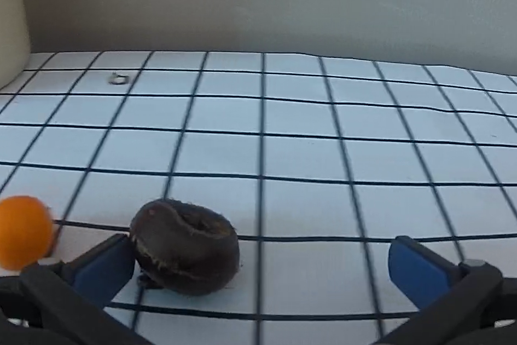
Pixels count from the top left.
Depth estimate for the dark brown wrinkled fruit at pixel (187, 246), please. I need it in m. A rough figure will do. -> 0.12 m from the camera.
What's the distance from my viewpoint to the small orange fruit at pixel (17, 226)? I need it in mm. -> It's 146 mm away.
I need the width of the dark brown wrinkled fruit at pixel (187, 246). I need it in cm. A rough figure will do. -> roughly 4 cm
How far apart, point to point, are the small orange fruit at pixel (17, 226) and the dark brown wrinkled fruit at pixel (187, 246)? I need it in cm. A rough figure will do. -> approx 8 cm
